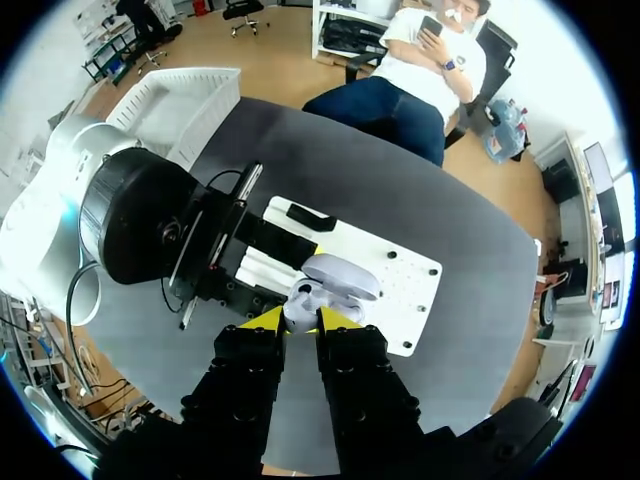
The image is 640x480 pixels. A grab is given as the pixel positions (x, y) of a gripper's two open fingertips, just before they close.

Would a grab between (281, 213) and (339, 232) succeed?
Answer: Yes

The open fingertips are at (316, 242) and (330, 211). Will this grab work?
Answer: Yes

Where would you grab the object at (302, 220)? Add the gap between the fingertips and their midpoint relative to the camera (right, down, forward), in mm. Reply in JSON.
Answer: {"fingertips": [[284, 214], [337, 230]], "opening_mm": 78, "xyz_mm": [3, -16, 301]}

